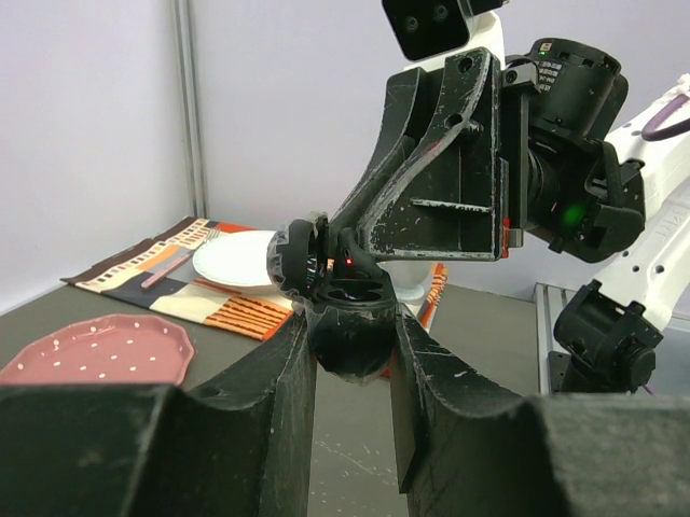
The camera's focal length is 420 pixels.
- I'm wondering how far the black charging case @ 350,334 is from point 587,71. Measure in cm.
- 23.6 cm.
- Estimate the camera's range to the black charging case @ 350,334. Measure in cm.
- 11.0 cm.
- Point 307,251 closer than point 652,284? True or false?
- True.
